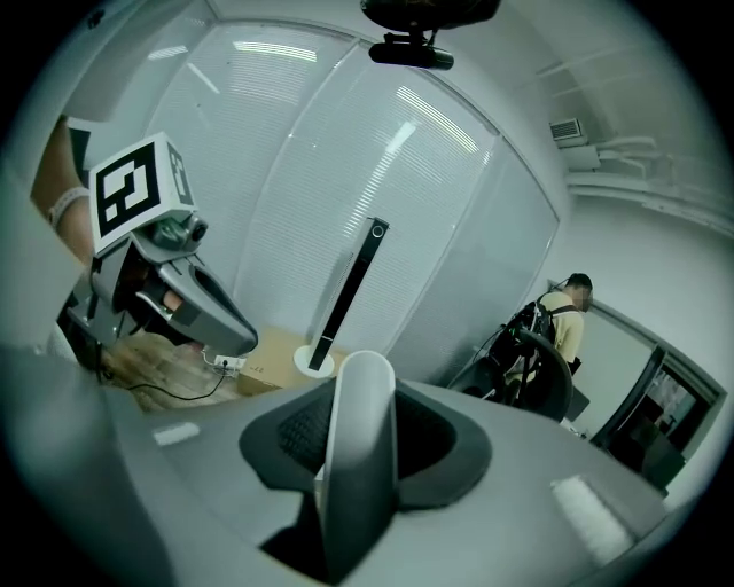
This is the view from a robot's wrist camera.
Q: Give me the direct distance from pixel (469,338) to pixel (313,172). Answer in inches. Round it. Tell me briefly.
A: Straight-line distance, pixel (469,338) to pixel (313,172): 69 inches.
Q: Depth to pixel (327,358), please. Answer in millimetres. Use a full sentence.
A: The distance between the lens and pixel (327,358) is 1038 millimetres.
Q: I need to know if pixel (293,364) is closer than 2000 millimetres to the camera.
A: yes
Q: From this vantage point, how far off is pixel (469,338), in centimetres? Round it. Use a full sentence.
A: Relative to the camera, pixel (469,338) sits at a depth of 144 centimetres.
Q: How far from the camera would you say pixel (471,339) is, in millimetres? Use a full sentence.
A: The camera is separated from pixel (471,339) by 1458 millimetres.
